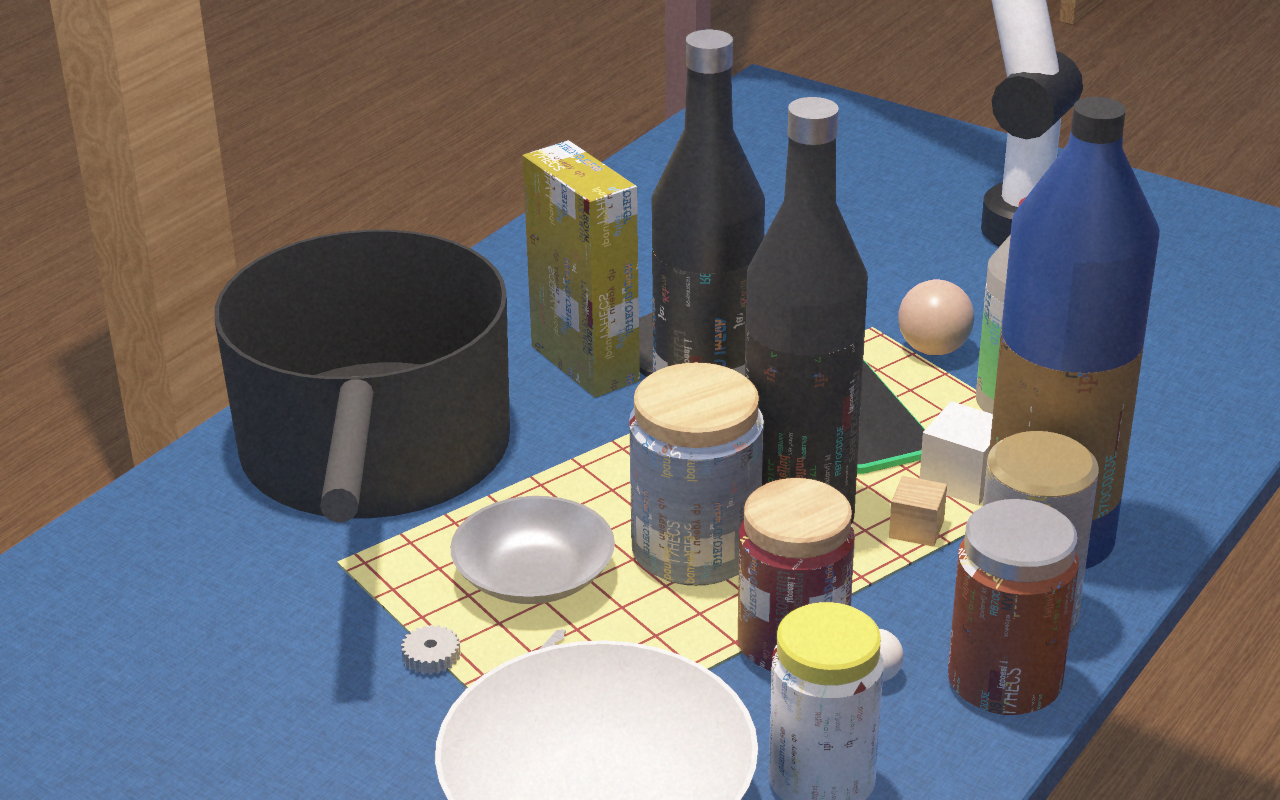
From the viewpoint of this photo, the box at (582, 267) is 1.48 m away.
The distance from the camera to the block at (958, 451) comes out to 1.40 m.
The photo places the pot at (365, 331) at a depth of 1.55 m.
Of the two, the gear at (431, 649) and the spot at (600, 154), the one nearest the camera is the gear at (431, 649).
Of the spot at (518, 205) and the spot at (304, 441), the lower depth value goes to the spot at (304, 441).
The spot at (1104, 231) appears at a camera distance of 1.22 m.
The estimated depth of the spot at (99, 444) from the camera is 3.10 m.
